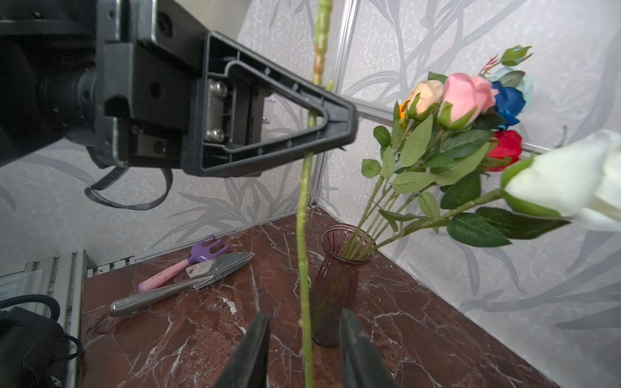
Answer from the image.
Along where the gripper points, the separation between its tips and the dark vase at pixel (335, 285) is 20.9 cm.
The side-to-side move that centers the gripper on the dark vase at pixel (335, 285) is 6.0 cm right.
